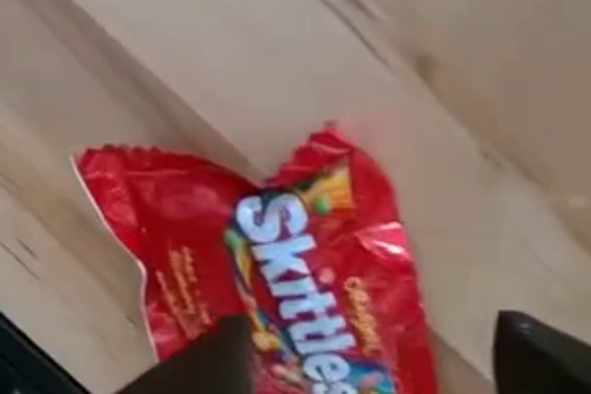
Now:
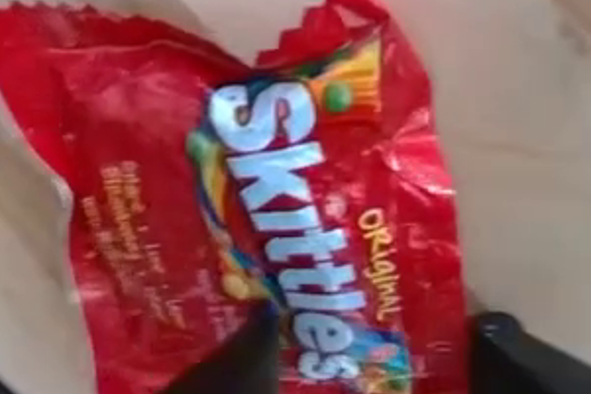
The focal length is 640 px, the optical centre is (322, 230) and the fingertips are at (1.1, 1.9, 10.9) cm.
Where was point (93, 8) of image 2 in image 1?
[157, 149]
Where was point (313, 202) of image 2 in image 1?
[310, 274]
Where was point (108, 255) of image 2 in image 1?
[173, 311]
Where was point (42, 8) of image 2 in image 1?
[124, 148]
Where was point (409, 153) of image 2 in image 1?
[378, 238]
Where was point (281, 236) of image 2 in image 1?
[290, 299]
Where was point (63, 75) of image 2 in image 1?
[139, 190]
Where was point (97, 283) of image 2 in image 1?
[165, 330]
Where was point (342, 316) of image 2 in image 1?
[339, 353]
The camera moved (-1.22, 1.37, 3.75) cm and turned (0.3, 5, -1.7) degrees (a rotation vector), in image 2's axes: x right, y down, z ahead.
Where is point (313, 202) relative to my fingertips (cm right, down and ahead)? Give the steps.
Match in image 1: (310, 274)
Lens distortion: small
With the camera's turn undone = (310, 274) rotated by (-0.3, -5, 1.7) degrees = (253, 276)
Shift in y = 276 - 202 = 74 px
Pixels from centre = 276 - 230 = 46 px
Depth = (focal length · move down - pixels from centre · move ahead) / shift = (640 · 1.37 - 46 · 3.75) / 74 = (876.8 - 172.5) / 74 = 704.3 / 74 = 9.5 cm
Right of the camera = (x - centre x) · depth / focal length = (313 - 322) · 9.5 / 640 = -0.1 cm
Down from the camera = (y - centre y) · depth / focal length = (202 - 230) · 9.5 / 640 = -0.4 cm
Offset = (right, down, depth) - fingertips = (-0.1, -0.4, 9.5) - (1.1, 1.9, 10.9) = (-1.2, -2.3, -1.4) cm
Between the fingers? no
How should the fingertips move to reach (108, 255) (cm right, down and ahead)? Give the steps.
Match in image 1: (173, 311)
Lens distortion: small
With the camera's turn undone = (173, 311) rotated by (-0.3, -5, 1.7) degrees = (110, 311)
Shift in y = 311 - 255 = 56 px
Pixels from centre = 311 - 230 = 81 px
Depth = (focal length · move down - pixels from centre · move ahead) / shift = (640 · 1.37 - 81 · 3.75) / 56 = (876.8 - 303.75) / 56 = 573.05 / 56 = 10.2 cm
Right of the camera = (x - centre x) · depth / focal length = (108 - 322) · 10.2 / 640 = -3.4 cm
Down from the camera = (y - centre y) · depth / focal length = (255 - 230) · 10.2 / 640 = 0.4 cm
Offset = (right, down, depth) - fingertips = (-3.4, 0.4, 10.2) - (1.1, 1.9, 10.9) = (-4.5, -1.5, -0.7) cm
Between the fingers? maybe
